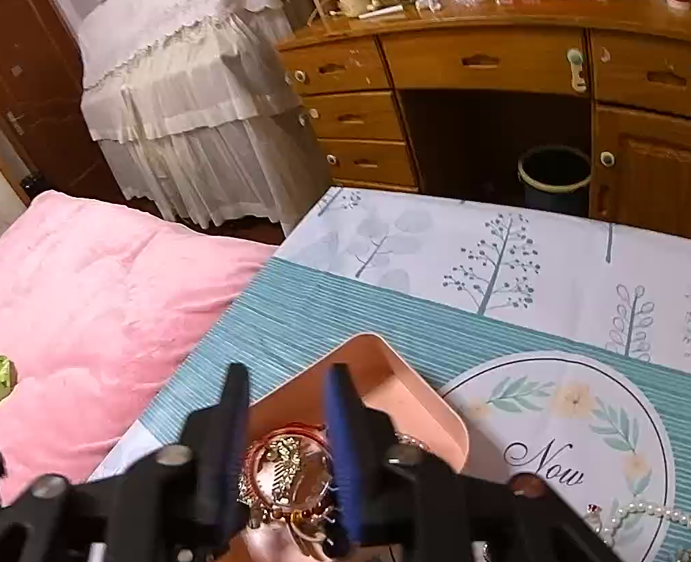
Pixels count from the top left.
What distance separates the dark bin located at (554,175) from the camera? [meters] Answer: It's roughly 1.104 m from the lens.
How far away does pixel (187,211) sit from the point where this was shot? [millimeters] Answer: The camera is 1824 mm from pixel (187,211).
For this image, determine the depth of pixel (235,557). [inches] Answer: The depth is 9.0 in.
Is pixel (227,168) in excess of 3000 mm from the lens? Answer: nope
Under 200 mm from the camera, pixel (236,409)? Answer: yep
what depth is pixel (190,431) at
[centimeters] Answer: I'd say 8.9 cm.
